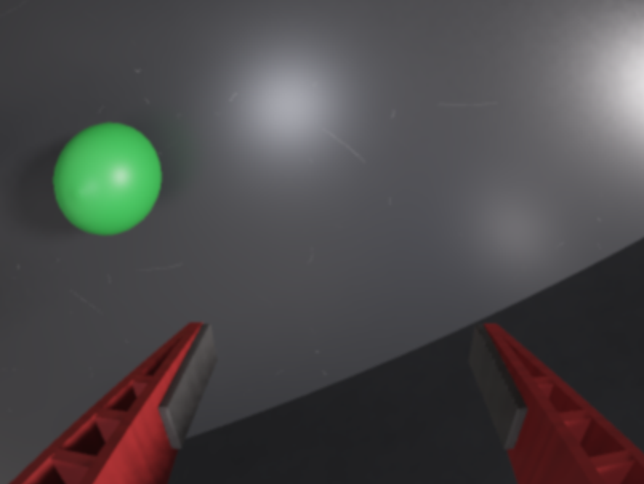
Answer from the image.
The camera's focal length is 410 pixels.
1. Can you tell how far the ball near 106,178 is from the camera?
The ball near 106,178 has a depth from the camera of 7.7in.
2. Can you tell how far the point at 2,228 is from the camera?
The point at 2,228 has a depth from the camera of 10.8in.
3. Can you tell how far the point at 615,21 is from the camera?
The point at 615,21 has a depth from the camera of 8.0in.
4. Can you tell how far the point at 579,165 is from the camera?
The point at 579,165 has a depth from the camera of 9.5in.
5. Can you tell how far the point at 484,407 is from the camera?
The point at 484,407 has a depth from the camera of 21.6in.
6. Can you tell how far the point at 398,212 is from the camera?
The point at 398,212 has a depth from the camera of 10.3in.
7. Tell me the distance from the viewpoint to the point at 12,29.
Relative to the camera, the point at 12,29 sits at a depth of 8.6in.
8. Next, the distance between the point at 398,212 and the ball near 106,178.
Going straight from the point at 398,212 to the ball near 106,178 covers 6.9in.
